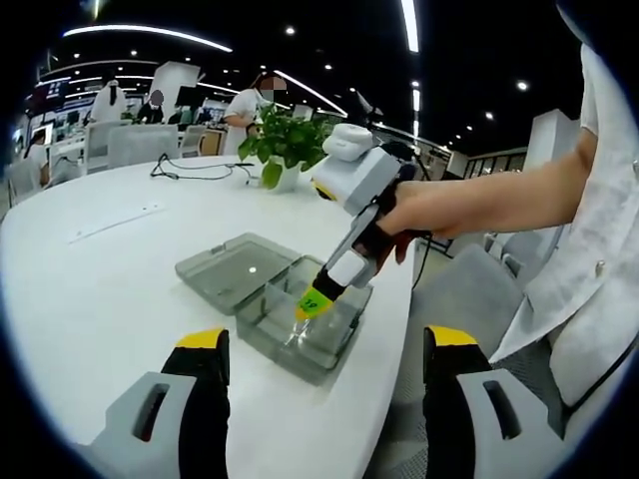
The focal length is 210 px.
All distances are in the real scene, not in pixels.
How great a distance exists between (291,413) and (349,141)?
0.26 metres

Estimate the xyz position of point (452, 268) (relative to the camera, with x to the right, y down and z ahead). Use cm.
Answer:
(23.5, 5.6, 32.9)

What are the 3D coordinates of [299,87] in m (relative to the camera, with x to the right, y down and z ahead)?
(-0.624, -3.806, 4.289)

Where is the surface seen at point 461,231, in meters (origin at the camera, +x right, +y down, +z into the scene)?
(0.127, -0.007, 0.164)

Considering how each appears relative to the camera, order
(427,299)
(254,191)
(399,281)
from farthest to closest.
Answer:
(254,191)
(399,281)
(427,299)

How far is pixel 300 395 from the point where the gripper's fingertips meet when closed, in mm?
114

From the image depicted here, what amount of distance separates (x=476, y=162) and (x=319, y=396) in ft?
20.45

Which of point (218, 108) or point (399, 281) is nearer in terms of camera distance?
point (399, 281)

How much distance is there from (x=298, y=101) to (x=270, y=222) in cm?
562.3

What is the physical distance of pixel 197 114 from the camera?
2661 millimetres

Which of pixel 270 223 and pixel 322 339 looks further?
pixel 270 223

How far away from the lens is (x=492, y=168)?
3.69 meters

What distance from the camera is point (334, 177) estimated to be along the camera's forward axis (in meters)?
0.18

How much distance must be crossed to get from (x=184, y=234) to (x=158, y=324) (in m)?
0.22

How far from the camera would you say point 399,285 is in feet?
1.31

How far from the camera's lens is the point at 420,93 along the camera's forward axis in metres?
3.19

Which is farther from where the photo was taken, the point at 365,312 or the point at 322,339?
the point at 365,312

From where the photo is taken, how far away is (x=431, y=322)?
283 mm

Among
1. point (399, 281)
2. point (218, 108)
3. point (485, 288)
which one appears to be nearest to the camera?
point (485, 288)

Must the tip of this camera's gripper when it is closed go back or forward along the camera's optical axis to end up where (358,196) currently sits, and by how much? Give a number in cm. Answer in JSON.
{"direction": "forward", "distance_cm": 5.9}

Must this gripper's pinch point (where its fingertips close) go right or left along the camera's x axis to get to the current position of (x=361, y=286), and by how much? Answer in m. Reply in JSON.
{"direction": "right", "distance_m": 0.032}

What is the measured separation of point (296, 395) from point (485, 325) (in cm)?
23.7

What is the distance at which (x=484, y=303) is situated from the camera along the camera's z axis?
21.7cm

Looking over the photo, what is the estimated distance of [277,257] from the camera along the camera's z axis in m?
0.33

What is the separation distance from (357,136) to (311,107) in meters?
5.73

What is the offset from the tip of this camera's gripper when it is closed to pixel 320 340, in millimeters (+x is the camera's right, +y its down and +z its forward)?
(-7, 68, 123)

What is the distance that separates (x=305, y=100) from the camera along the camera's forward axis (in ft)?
15.43
